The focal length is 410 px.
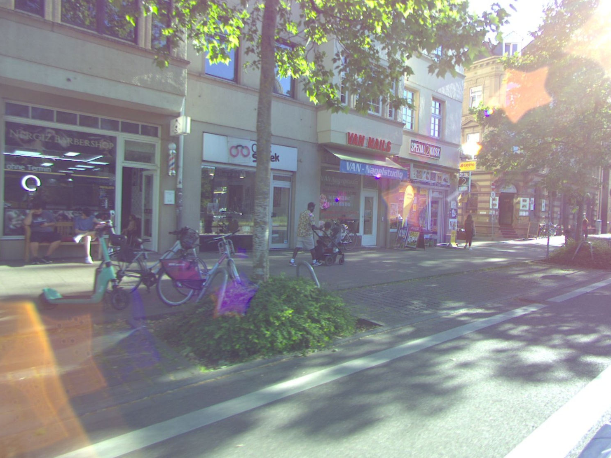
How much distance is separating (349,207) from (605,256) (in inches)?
384

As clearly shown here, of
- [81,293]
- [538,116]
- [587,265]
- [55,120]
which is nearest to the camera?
[81,293]

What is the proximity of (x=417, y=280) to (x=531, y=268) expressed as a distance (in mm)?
5355

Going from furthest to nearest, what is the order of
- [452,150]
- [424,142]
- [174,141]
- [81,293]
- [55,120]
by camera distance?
[452,150], [424,142], [174,141], [55,120], [81,293]

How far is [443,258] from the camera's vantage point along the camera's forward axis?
1427 centimetres

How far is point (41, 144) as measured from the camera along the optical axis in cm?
904

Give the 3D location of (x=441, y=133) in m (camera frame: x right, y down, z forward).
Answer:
(6.60, -4.49, 20.00)

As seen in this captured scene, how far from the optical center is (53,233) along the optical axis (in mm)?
8801

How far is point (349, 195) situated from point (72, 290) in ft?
47.1

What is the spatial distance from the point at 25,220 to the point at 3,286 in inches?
101

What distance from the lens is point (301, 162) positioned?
45.5 ft

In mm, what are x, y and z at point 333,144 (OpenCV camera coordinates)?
(1007, -2962, 14875)

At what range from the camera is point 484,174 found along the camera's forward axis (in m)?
32.5

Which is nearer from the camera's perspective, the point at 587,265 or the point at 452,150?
the point at 587,265

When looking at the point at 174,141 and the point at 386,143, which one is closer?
the point at 174,141

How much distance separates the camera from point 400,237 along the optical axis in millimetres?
17578

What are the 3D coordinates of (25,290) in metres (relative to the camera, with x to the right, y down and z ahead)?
(-4.48, 0.95, 6.41)

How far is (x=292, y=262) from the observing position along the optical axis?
10669 mm

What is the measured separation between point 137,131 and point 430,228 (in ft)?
45.6

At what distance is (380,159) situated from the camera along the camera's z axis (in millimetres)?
15601

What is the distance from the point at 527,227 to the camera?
3174cm

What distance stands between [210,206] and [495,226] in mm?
23727

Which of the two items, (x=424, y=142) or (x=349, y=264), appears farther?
(x=424, y=142)
